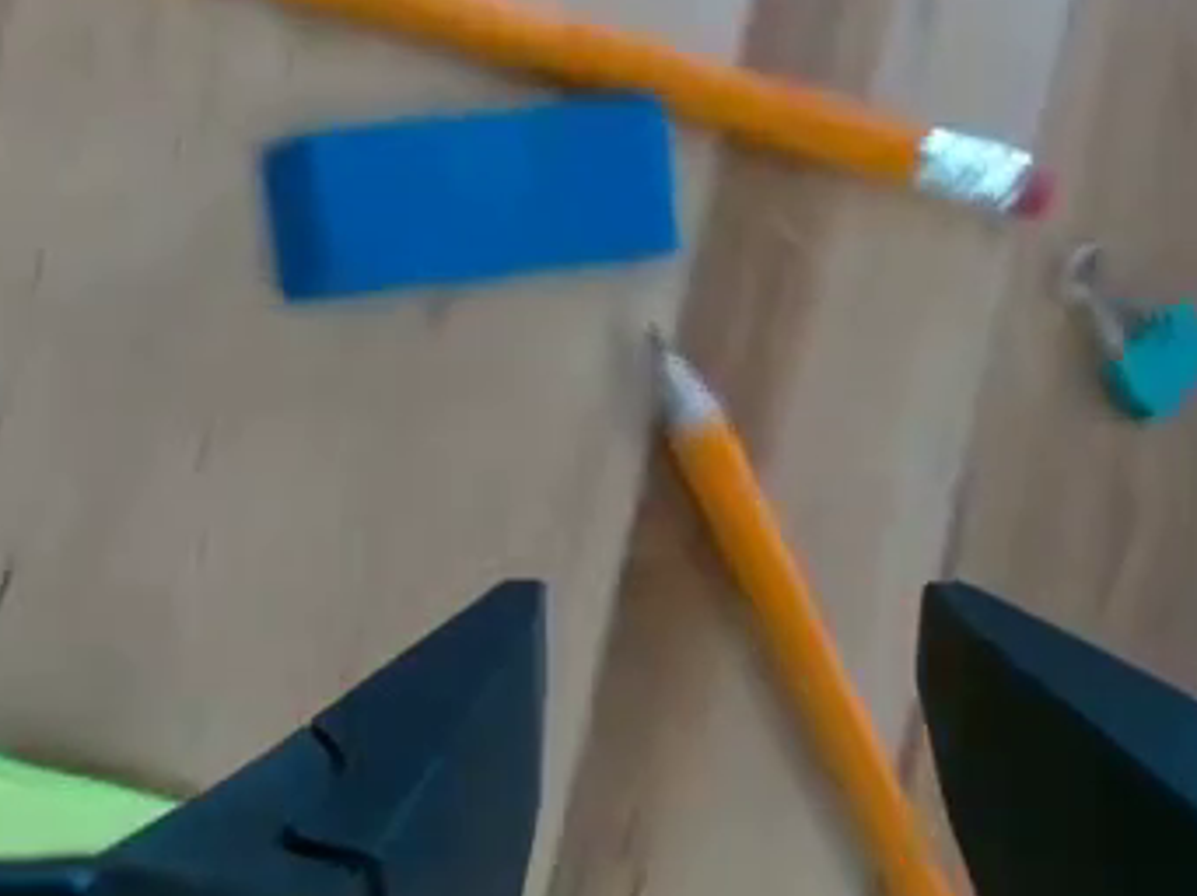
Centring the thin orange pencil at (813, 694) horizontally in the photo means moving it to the left.
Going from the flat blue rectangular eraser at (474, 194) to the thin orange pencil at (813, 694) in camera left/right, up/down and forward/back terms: 43 mm to the right, 63 mm down and 13 mm forward.
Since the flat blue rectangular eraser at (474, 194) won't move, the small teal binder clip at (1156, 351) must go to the left in the image to meet it.
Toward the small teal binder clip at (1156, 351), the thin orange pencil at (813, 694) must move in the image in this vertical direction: up.
